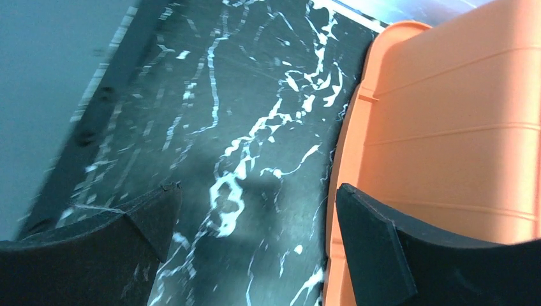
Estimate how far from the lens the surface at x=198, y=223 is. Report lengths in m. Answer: 0.187 m.
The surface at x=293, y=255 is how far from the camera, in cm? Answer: 20.1 cm.
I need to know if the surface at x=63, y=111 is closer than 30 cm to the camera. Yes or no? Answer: Yes.
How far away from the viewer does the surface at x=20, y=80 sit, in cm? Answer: 13.1 cm.
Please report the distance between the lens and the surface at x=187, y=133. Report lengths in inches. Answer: 7.6 in.
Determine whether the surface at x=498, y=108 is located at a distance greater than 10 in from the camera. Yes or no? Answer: No.
